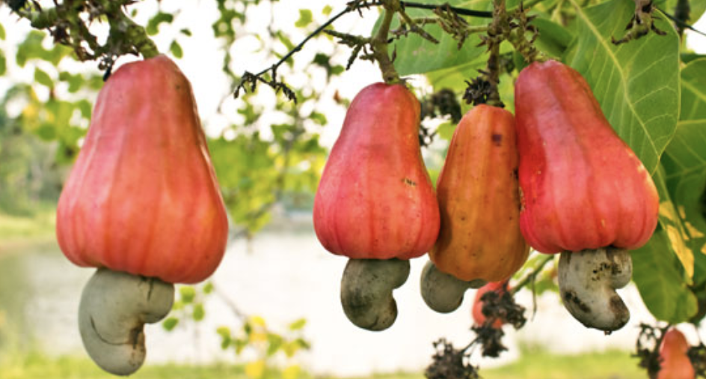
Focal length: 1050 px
The grey cashew nut at (120, 317): how wide (centimetres)? A rough figure will do. Leave out the unit.
=> 3
The red cashew apple at (579, 191): how wide (centimetres)? A rough figure will do. Leave out the unit.
=> 5
The cashew fruit at (143, 181): how wide (centimetres)? A rough figure will do. Leave out the unit.
=> 5
Which would measure longer end to end, the cashew fruit at (143, 181) or the red cashew apple at (579, 191)?
=> red cashew apple
